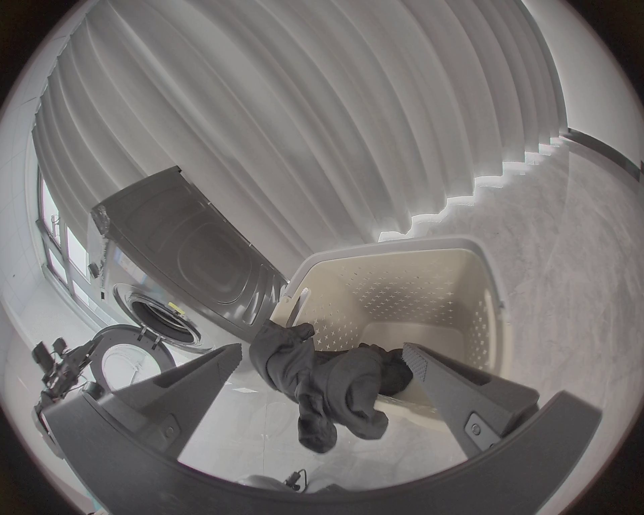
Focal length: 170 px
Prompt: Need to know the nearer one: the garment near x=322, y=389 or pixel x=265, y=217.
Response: the garment near x=322, y=389

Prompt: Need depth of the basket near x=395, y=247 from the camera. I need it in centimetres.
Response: 30.7cm

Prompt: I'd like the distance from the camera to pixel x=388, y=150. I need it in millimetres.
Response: 581mm

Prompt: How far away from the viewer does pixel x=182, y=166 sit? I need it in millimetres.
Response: 519mm

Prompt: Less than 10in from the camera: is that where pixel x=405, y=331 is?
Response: no

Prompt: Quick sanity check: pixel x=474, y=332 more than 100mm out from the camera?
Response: yes

